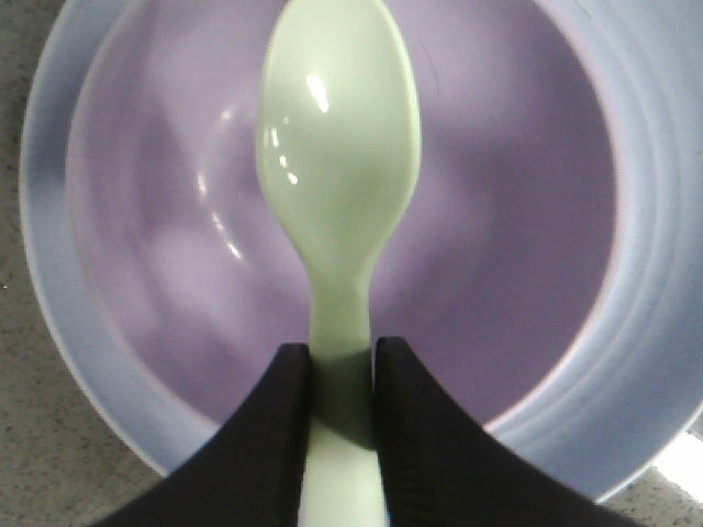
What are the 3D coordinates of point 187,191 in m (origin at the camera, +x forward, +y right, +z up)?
(0.176, -0.050, 0.016)

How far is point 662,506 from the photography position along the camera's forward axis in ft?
0.65

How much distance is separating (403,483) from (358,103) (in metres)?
0.07

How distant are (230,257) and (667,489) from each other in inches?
6.89

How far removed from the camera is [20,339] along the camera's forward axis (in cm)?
21.8

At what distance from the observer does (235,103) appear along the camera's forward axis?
17.2cm

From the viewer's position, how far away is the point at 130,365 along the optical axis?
0.19 meters

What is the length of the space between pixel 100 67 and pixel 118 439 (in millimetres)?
155

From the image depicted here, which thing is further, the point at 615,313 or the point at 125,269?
the point at 615,313

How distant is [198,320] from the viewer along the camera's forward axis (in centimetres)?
17.6

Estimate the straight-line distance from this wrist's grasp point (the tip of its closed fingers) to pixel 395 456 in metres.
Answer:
0.03

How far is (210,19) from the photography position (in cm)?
14.5

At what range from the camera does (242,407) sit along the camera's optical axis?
8.8 cm

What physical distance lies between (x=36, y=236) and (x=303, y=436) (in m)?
0.13

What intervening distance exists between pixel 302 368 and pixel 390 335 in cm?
8.2

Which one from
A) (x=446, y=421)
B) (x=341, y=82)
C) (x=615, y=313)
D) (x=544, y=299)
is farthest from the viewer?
(x=615, y=313)

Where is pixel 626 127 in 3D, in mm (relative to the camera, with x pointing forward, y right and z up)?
(168, 87, 35)

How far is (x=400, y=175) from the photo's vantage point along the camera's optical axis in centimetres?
11.3

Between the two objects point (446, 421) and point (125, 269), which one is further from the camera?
point (125, 269)

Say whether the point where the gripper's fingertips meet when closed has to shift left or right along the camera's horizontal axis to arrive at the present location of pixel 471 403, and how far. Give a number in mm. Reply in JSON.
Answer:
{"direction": "right", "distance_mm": 35}

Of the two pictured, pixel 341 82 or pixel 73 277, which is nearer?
pixel 341 82

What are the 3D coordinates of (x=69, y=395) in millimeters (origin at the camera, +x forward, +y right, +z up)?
(221, -110, -62)

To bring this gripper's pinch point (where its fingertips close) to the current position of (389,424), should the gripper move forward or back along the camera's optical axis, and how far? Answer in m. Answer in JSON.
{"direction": "back", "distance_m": 0.019}

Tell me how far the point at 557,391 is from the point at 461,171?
0.09m

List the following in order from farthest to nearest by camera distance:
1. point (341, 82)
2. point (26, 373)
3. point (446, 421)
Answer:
point (26, 373), point (341, 82), point (446, 421)

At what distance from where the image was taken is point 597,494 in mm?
179

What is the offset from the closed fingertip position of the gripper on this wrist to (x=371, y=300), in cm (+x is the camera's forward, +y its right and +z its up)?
(6.6, 1.0, 1.0)
